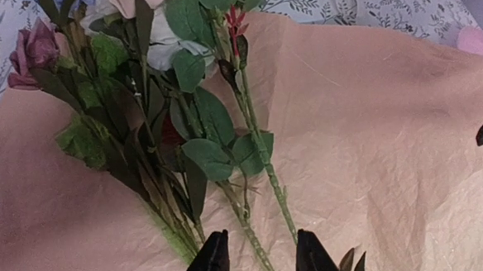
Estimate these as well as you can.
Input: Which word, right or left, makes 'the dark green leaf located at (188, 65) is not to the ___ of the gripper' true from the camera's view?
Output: right
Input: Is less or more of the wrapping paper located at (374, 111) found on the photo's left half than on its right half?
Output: less
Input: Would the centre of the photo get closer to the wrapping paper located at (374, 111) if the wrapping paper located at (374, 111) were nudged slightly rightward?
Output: no
